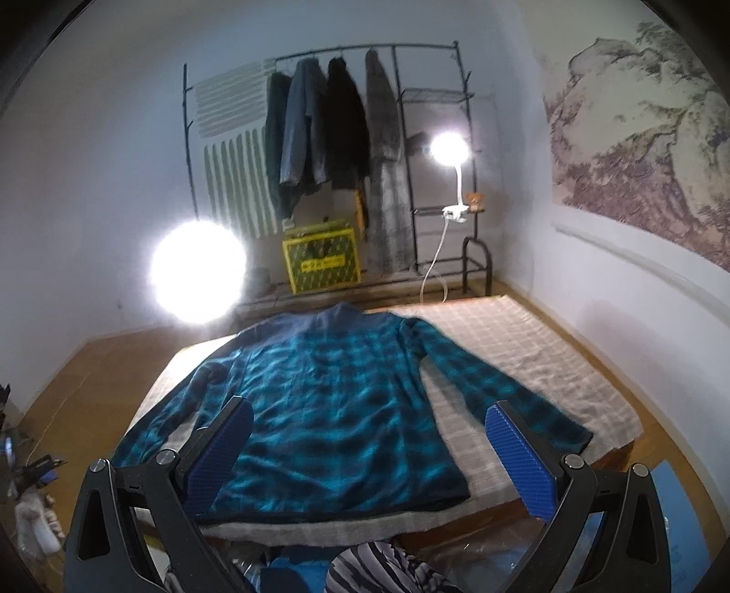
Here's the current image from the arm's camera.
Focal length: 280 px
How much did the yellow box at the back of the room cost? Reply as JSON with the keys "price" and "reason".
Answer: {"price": null, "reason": "The photo can't show what the box cost."}
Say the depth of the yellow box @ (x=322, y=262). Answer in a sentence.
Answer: From the viewpoint of this photo, the yellow box @ (x=322, y=262) is 131.4 centimeters away.
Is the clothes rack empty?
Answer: No, clothes are hanging on it.
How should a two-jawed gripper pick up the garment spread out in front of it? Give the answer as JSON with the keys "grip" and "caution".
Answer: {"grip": "Pinch a small fold of fabric at an edge or shoulder and lift slowly", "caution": "Avoid catching the cloth underneath along with it"}
